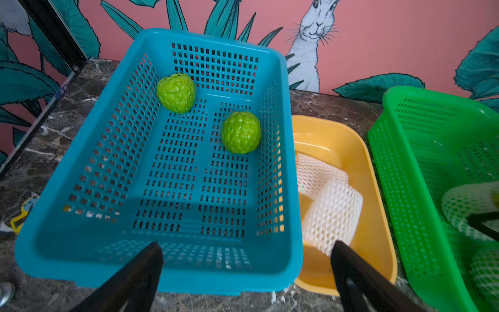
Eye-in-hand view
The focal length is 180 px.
the heart-shaped custard apple at (177, 92) relative offset (hand frame) (centimetres; count left and up and forward as positive): +11.9, +3.5, +25.7
gripper-frame offset to the blue basket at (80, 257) (centimetres; count left and up and forward as positive): +14.8, -6.3, +3.8
fingertip plane to the round custard apple at (241, 132) (centimetres): 20.3
fingers to the yellow tub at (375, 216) forward along the tool axis (centimetres): 12.7
